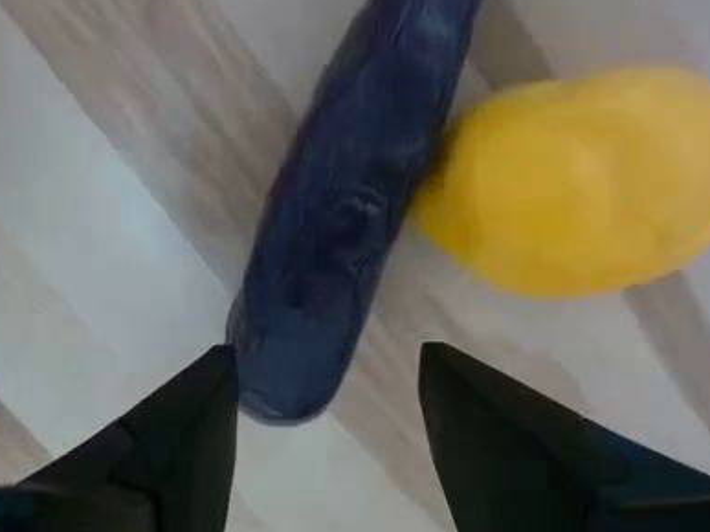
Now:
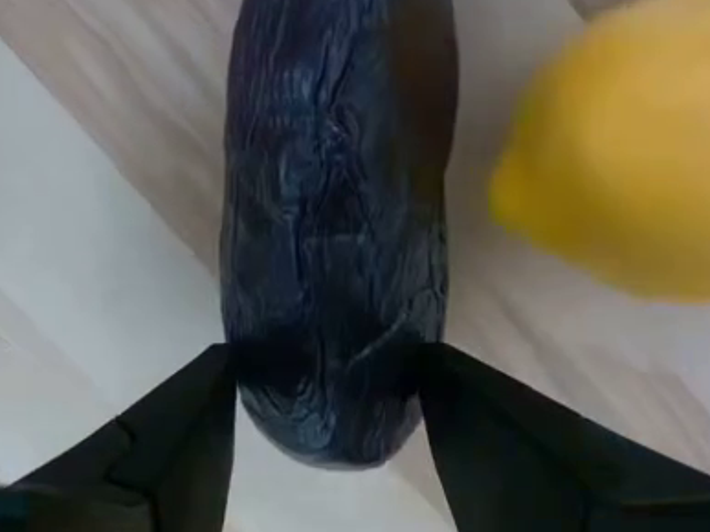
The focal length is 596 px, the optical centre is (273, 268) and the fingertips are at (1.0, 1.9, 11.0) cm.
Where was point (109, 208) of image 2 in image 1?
[133, 214]
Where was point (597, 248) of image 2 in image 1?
[481, 259]
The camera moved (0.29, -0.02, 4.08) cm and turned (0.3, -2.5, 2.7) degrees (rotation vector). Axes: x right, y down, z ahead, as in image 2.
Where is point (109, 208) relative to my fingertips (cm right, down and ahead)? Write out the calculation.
Same point in image 1: (133, 214)
Lens distortion: small
Without the rotation = (133, 214) rotated by (-0.3, 2.5, -2.7) degrees = (158, 224)
Shift in x = 158 - 109 = 49 px
Pixels from centre = 158 - 273 = -115 px
Depth = (focal length × move right - pixels from centre × move ahead) / shift = (596 × 0.29 - (-115) × 4.08) / 49 = (172.84 - (-469.2)) / 49 = 642.04 / 49 = 13.1 cm
Right of the camera = (x - centre x) × depth / focal length = (109 - 273) × 13.1 / 596 = -3.6 cm
Down from the camera = (y - centre y) × depth / focal length = (208 - 268) × 13.1 / 596 = -1.3 cm
From the fingertips = (right, down, depth) - fingertips = (-3.6, -1.3, 13.1) - (1.0, 1.9, 11.0) = (-4.6, -3.2, 2.1) cm
If I closed now, would that point be between the fingertips? no
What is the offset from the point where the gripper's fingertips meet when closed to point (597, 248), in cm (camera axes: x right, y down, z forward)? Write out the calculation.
Same point in image 1: (481, 259)
Lens distortion: small
Without the rotation = (481, 259) rotated by (-0.3, 2.5, -2.7) degrees = (510, 251)
Shift in x = 510 - 597 = -87 px
Pixels from centre = 510 - 273 = 237 px
Depth = (focal length × move right - pixels from centre × move ahead) / shift = (596 × 0.29 - 237 × 4.08) / (-87) = (172.84 - 966.96) / (-87) = -794.12 / (-87) = 9.1 cm
Right of the camera = (x - centre x) × depth / focal length = (597 - 273) × 9.1 / 596 = 4.9 cm
Down from the camera = (y - centre y) × depth / focal length = (248 - 268) × 9.1 / 596 = -0.3 cm
From the fingertips = (right, down, depth) - fingertips = (4.9, -0.3, 9.1) - (1.0, 1.9, 11.0) = (3.9, -2.2, -1.9) cm
If I closed now, would that point be between the fingertips? no
